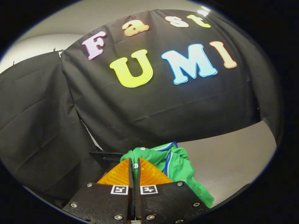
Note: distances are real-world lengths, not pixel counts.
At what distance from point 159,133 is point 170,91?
416mm

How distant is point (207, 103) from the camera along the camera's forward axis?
713mm

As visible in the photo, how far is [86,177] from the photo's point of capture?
0.644 metres

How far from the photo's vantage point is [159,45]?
62.8 cm

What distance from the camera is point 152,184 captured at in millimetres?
75

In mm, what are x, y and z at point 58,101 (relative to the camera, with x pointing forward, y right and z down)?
(635, -795, -121)

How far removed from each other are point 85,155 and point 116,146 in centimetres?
32.4

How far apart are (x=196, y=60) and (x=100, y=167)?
137.3 centimetres

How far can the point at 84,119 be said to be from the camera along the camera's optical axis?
78.4cm

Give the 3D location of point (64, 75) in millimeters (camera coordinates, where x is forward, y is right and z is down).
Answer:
(696, -829, -437)

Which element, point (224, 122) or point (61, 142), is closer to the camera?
point (61, 142)

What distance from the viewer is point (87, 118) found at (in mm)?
791

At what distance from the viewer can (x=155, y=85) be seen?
756 millimetres

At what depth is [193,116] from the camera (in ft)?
2.549

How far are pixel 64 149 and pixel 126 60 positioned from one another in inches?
39.65

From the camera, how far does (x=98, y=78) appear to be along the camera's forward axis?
0.743 meters

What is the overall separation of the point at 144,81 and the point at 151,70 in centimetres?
10.7

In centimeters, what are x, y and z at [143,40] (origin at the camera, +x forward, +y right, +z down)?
(62.4, -2.3, -66.6)

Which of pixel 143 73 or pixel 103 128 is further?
pixel 103 128

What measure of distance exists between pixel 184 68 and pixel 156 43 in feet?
1.039
